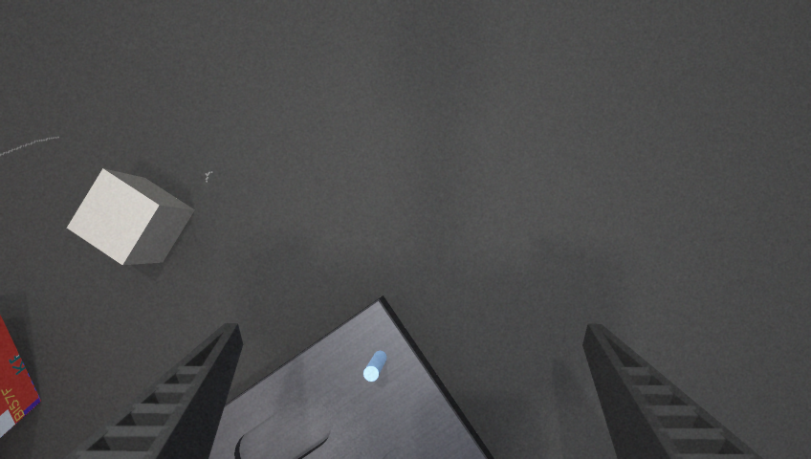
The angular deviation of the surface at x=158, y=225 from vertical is 0°.
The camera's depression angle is 85°.
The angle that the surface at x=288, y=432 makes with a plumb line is 90°.
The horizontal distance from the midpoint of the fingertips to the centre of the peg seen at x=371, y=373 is 2.2 centimetres.
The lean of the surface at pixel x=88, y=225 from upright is 90°.
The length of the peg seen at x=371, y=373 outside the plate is 2.0 centimetres.
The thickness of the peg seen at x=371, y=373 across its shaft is 0.4 centimetres.
